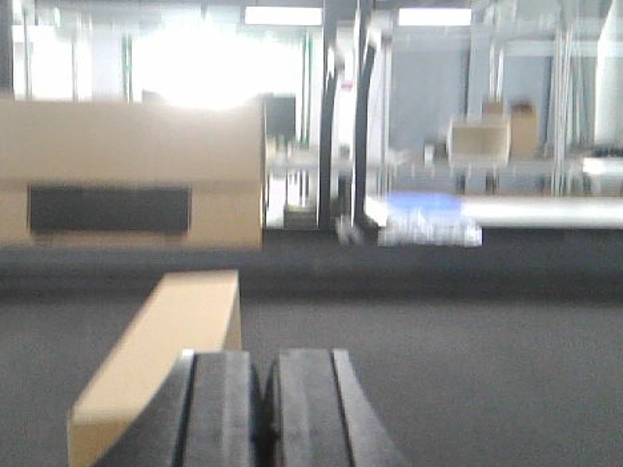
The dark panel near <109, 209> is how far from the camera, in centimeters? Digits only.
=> 101.5
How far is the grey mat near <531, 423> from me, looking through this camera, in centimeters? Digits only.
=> 60.3
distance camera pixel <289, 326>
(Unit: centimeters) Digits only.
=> 86.7
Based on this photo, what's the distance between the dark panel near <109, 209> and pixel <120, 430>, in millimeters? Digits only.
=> 740
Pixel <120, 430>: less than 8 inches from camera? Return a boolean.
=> False
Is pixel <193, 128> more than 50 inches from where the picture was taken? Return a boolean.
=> False
